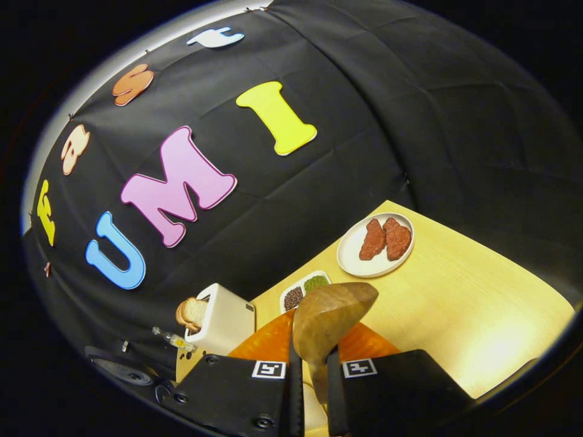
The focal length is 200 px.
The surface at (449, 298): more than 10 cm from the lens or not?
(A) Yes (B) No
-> (A) Yes
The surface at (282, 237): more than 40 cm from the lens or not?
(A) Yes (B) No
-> (A) Yes
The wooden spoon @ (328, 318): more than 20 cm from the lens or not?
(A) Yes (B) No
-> (B) No
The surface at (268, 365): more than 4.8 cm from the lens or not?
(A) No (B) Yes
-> (B) Yes
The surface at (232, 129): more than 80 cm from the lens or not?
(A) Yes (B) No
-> (B) No
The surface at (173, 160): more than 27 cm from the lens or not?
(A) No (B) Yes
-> (B) Yes
